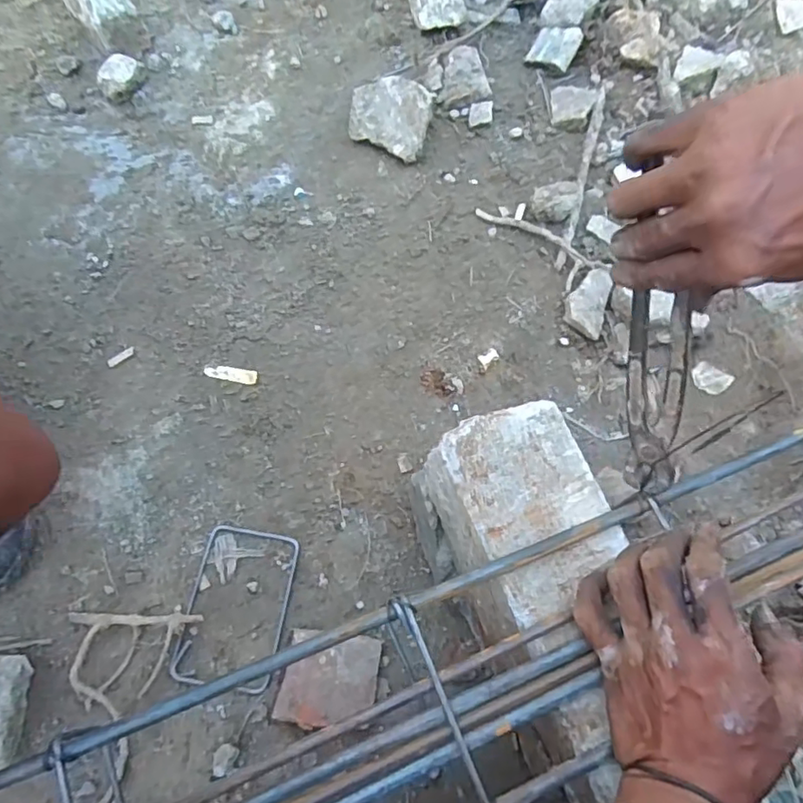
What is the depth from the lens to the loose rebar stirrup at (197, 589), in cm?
57.4
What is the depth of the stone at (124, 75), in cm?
78.7
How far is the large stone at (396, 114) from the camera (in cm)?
77.0
